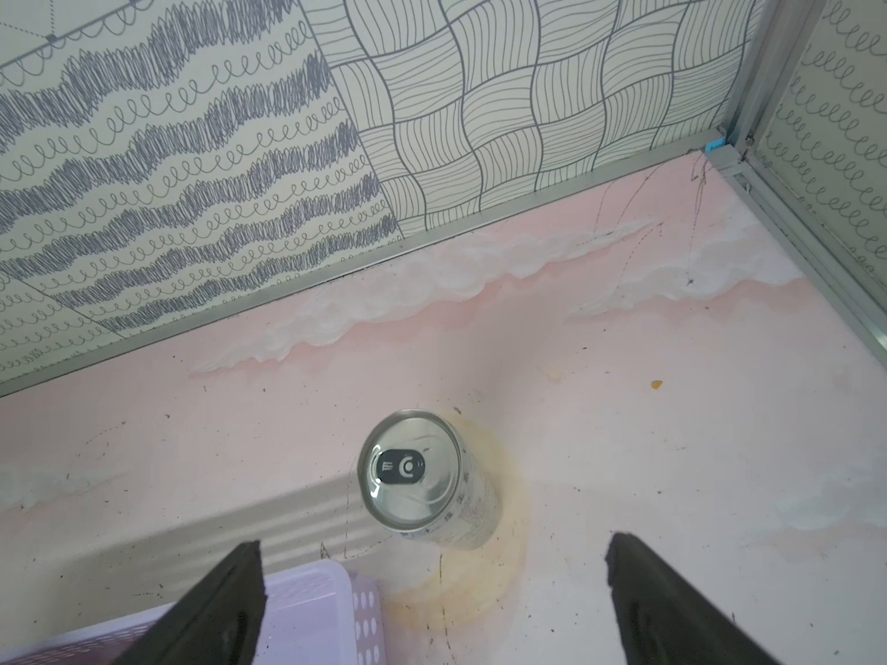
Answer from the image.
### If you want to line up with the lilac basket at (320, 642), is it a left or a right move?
Left

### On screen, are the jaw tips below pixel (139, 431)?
Yes

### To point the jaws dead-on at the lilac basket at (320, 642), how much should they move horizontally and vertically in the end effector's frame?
0.086 meters left, then 0.233 meters down

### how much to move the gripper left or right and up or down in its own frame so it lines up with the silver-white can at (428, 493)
0.003 meters left, then 0.054 meters down

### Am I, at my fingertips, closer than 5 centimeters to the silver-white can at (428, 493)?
No

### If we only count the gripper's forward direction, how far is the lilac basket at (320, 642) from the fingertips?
0.102 meters

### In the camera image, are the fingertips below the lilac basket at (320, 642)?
No

